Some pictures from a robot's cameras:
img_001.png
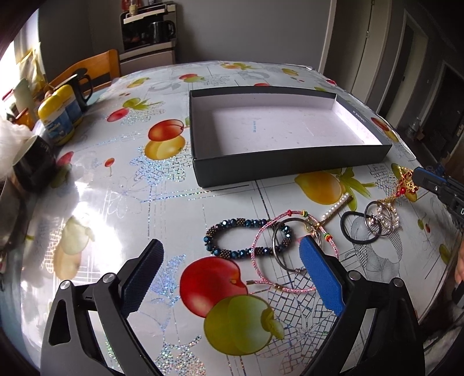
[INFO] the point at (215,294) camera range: 4.8 inches
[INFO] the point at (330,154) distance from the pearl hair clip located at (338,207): 2.4 inches
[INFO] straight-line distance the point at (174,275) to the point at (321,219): 5.7 inches
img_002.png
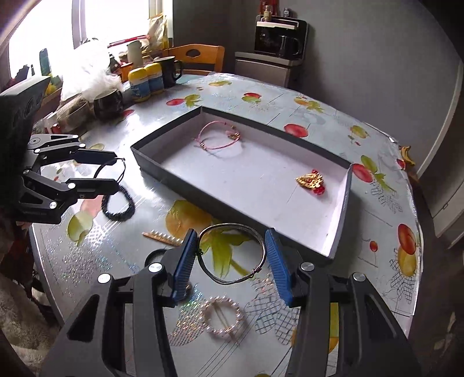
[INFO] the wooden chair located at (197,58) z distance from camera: 28.3 inches
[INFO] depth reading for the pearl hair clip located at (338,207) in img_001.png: 6.6 inches
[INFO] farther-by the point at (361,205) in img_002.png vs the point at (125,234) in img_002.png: 1.4 inches
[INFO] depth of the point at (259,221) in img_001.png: 6.2 inches
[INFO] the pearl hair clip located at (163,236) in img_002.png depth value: 7.3 inches
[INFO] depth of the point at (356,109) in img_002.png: 39.3 inches
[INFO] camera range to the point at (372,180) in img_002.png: 10.3 inches
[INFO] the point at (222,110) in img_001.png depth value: 10.8 inches
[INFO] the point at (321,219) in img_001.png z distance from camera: 6.4 inches
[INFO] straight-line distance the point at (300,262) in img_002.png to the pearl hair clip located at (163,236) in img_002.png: 6.0 inches
